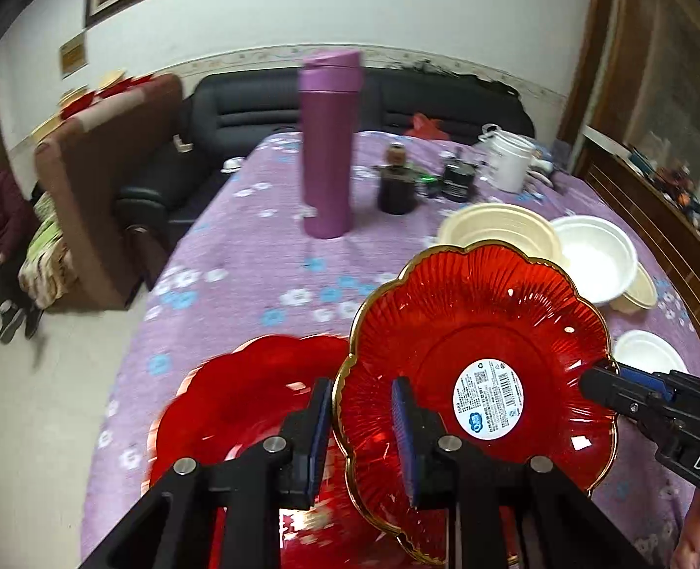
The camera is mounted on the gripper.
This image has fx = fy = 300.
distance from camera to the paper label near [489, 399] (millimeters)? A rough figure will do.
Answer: 136 mm, roughly.
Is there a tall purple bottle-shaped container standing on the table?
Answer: Yes, a tall purple container is standing on the table.
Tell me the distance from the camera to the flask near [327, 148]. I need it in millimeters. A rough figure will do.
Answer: Estimated at 296 mm.
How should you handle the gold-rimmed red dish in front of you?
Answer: Grip the rim gently and keep it steady
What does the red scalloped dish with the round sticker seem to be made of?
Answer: Shiny translucent plastic or glass
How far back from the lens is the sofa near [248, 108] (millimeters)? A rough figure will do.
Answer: That's 1253 mm.
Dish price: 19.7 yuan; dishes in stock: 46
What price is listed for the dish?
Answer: The dish is listed at 19.7 yuan.
